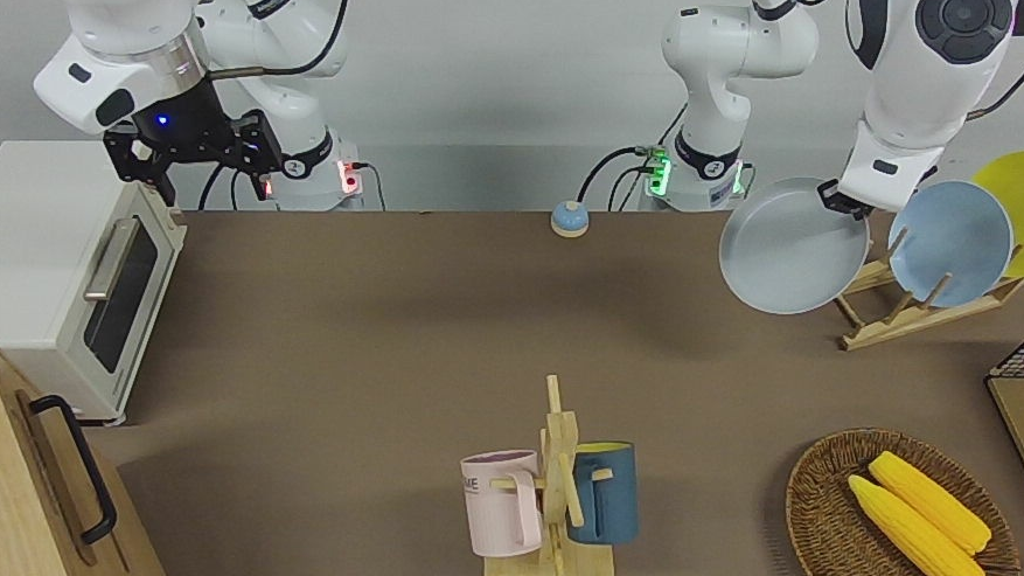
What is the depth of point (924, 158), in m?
0.68
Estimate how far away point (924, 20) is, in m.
0.56
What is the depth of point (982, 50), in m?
0.56
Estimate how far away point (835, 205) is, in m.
0.82
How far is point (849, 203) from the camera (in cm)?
83.8
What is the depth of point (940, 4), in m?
0.56
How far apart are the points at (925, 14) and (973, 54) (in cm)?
4.8
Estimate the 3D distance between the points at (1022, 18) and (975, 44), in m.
0.12
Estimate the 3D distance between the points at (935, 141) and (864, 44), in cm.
11.2
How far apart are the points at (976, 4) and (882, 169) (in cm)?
16.4
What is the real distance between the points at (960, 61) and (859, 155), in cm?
14.1
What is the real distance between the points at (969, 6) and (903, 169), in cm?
16.0
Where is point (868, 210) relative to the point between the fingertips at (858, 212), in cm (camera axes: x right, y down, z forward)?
0.0, 0.3, -2.3
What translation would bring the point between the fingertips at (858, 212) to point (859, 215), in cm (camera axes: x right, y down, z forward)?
-0.8, 0.8, -2.1
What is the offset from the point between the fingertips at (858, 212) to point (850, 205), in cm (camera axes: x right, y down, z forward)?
-3.5, 0.1, -5.2
